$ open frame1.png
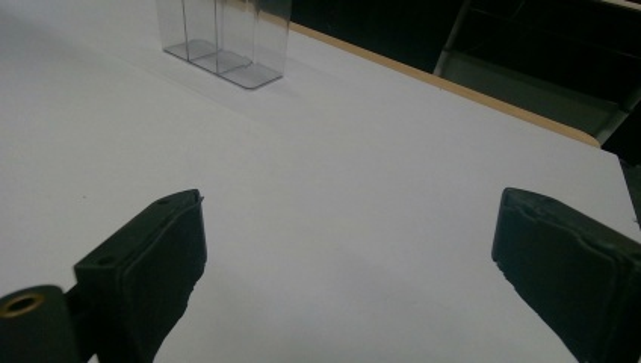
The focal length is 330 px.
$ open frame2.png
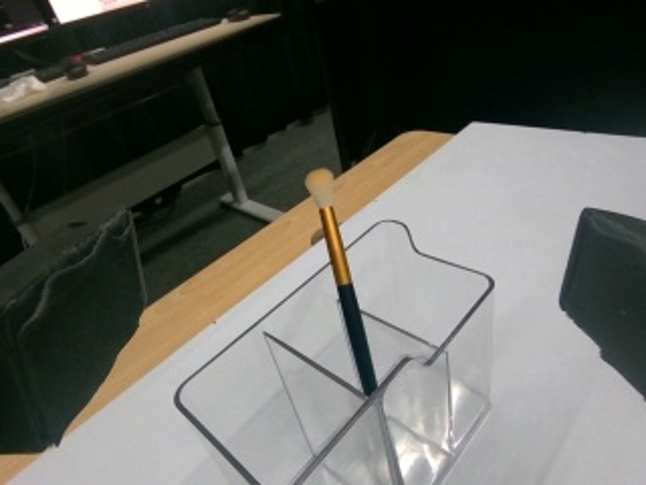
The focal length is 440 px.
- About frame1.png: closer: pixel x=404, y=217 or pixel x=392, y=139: pixel x=404, y=217
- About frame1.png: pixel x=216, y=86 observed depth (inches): 12.5
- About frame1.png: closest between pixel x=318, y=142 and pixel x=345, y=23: pixel x=318, y=142
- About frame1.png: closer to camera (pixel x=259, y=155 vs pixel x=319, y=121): pixel x=259, y=155
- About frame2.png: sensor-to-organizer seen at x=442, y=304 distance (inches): 8.5
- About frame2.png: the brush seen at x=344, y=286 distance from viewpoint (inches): 7.5
